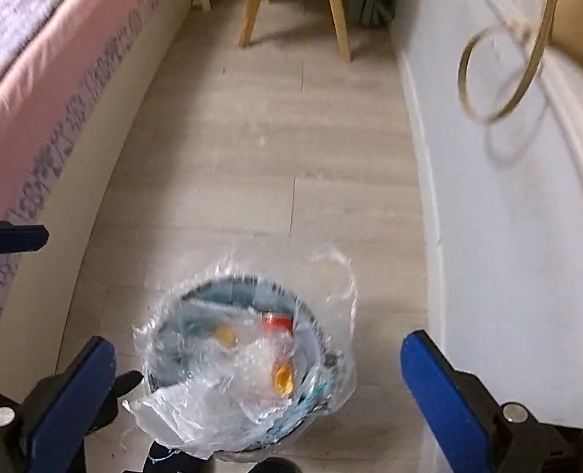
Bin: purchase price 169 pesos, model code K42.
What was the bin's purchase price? 169 pesos
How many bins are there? One
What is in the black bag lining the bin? The bag is clear, not black; red and yellow items are in it.
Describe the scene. A round bin lined with a clear plastic bag sits on a pale wood-look floor, with some red and yellow items inside. A bed or similar piece with pink patterned fabric is on the left, and a white wall or panel is on the right. Wooden legs are visible at the top, and dark gripper parts show at the lower edges.
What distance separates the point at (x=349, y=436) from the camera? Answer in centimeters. Approx. 65.7 cm.
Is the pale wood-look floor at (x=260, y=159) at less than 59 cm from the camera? Nope.
